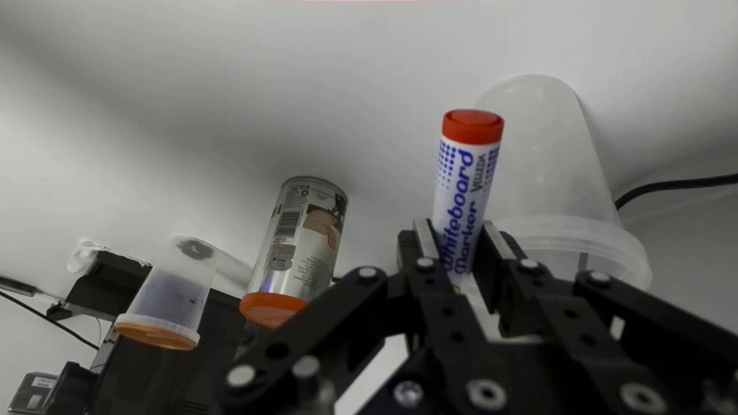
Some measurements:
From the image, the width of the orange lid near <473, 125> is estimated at 0.02 m.
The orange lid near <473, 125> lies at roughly 0.13 m from the camera.
